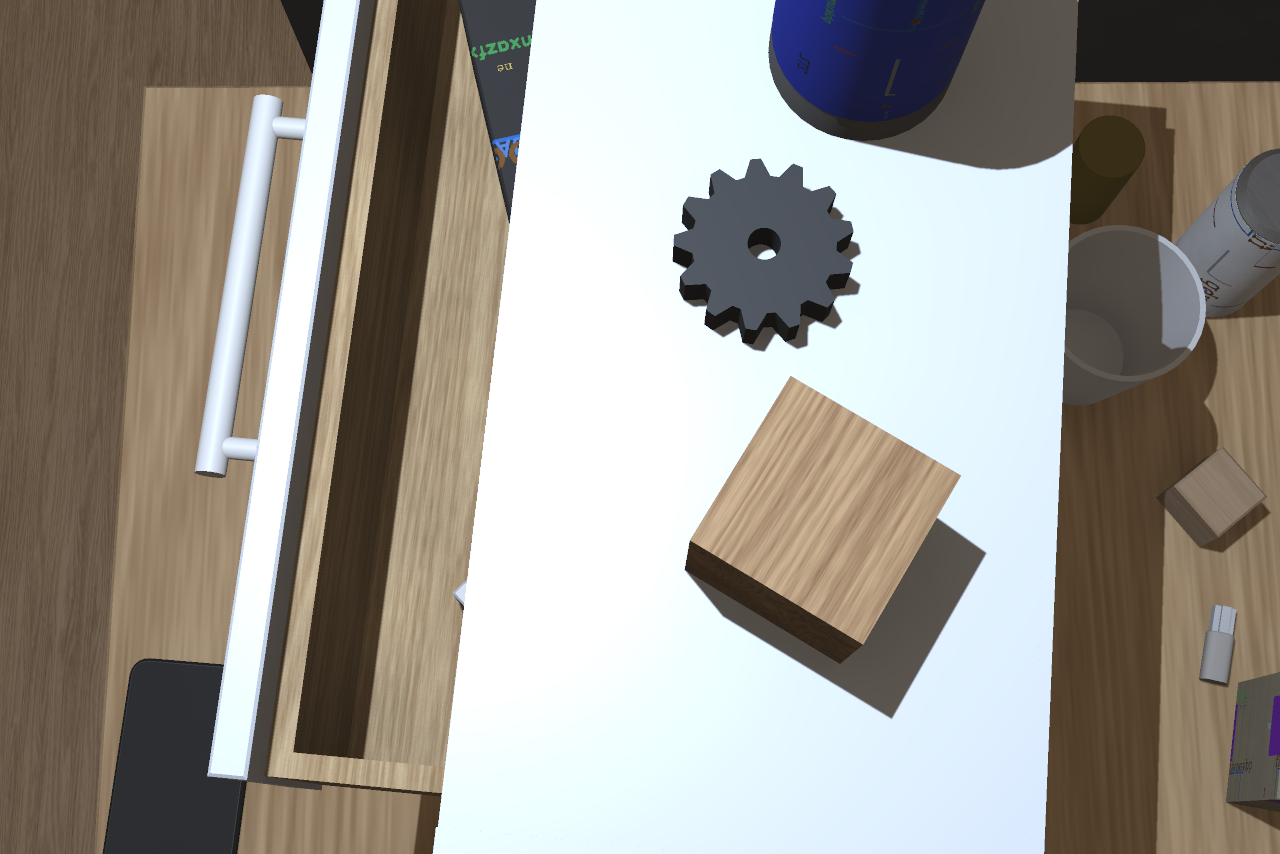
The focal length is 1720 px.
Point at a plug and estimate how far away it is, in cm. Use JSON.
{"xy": [1218, 646], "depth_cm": 94.9}
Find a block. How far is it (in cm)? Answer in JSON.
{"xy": [819, 521], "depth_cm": 46.1}
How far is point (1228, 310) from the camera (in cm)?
98.8
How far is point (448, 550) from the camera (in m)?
0.657
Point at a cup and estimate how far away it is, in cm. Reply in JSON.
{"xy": [1126, 311], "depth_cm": 97.7}
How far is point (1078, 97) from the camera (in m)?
1.036
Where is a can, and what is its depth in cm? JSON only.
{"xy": [1238, 237], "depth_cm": 89.6}
